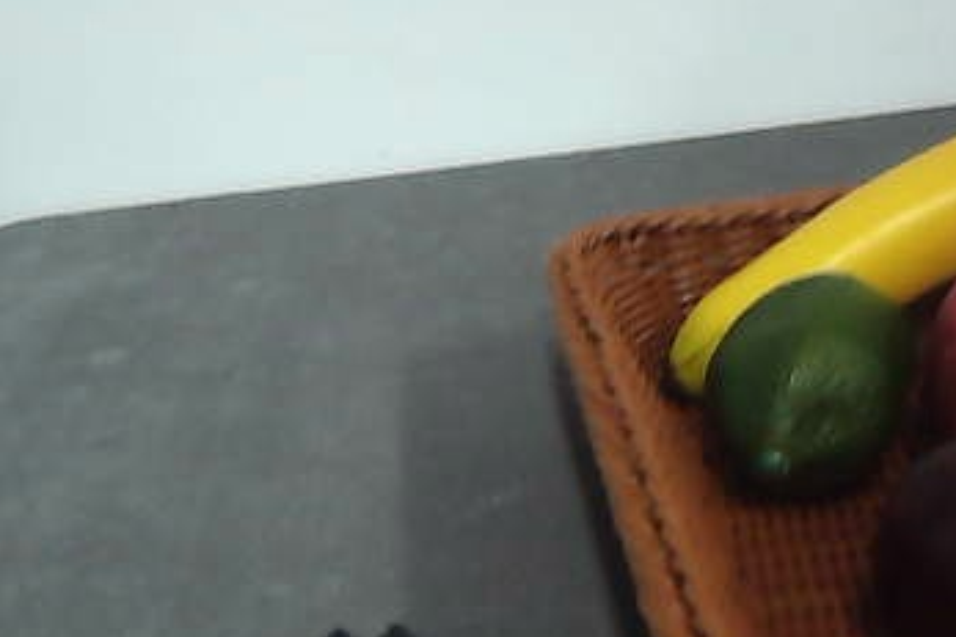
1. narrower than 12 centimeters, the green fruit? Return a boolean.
true
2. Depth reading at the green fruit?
approx. 35 centimeters
